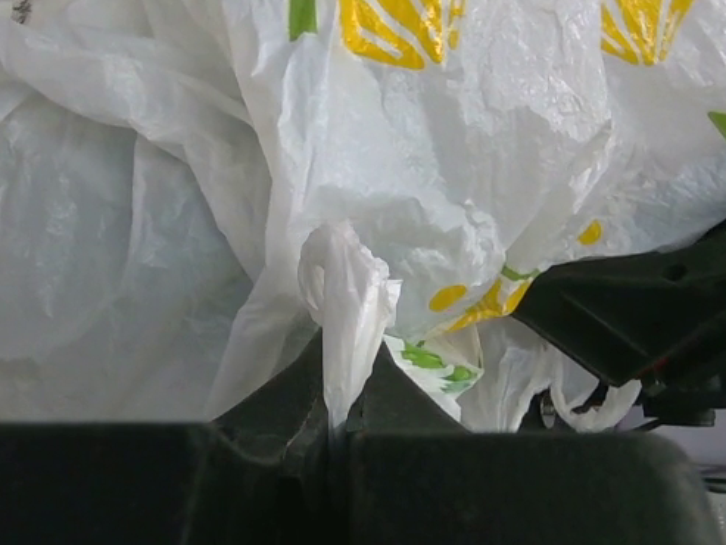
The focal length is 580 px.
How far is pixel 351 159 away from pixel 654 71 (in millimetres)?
137

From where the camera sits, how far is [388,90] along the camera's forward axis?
146mm

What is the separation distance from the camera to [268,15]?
0.129 meters

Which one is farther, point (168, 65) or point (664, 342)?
point (664, 342)

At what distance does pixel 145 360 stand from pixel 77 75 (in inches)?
3.31

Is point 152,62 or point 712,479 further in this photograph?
point 712,479

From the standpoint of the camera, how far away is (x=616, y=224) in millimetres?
230

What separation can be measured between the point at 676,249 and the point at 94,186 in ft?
0.691

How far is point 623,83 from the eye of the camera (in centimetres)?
20.6

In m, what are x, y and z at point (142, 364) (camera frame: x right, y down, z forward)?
(-0.067, 0.028, 0.177)

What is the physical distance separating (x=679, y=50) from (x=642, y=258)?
80mm

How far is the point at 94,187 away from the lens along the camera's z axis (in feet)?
0.567

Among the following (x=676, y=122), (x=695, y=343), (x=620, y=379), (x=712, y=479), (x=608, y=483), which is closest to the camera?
(x=608, y=483)

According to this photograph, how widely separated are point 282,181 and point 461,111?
55 mm

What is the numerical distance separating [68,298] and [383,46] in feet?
0.388

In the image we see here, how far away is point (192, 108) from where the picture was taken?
15.7 cm

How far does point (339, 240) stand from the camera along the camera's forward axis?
109 millimetres

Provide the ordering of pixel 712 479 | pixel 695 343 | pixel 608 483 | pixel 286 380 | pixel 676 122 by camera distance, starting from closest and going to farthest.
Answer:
pixel 608 483, pixel 286 380, pixel 676 122, pixel 695 343, pixel 712 479

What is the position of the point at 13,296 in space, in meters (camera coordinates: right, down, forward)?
(-0.104, 0.007, 0.173)

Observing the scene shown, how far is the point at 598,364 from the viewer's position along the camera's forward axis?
0.254 metres

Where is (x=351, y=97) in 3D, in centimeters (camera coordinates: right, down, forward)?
(-0.3, -4.3, 14.0)

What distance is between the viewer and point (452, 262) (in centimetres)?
16.0
